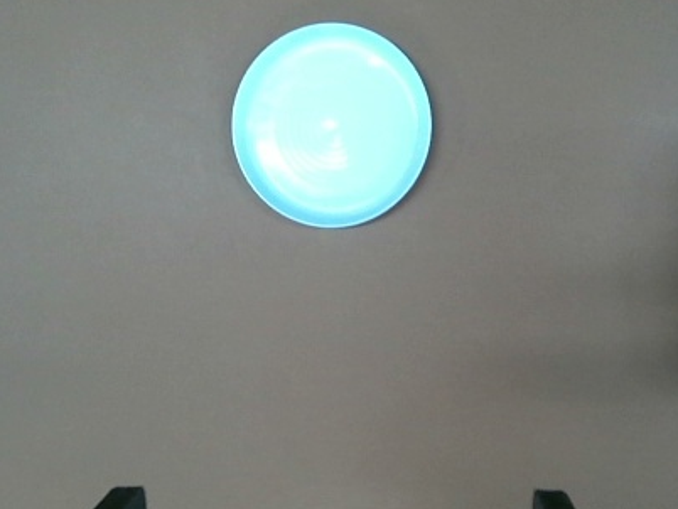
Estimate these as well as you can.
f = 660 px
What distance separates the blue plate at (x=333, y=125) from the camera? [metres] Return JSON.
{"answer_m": 0.620}
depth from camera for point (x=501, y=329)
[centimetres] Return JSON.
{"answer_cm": 61.9}
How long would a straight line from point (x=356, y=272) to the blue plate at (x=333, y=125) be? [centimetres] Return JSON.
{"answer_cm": 14.0}
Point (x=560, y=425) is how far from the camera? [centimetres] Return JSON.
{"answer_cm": 61.8}
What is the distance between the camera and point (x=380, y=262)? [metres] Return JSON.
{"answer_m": 0.629}
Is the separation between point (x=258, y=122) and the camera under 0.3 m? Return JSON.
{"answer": false}
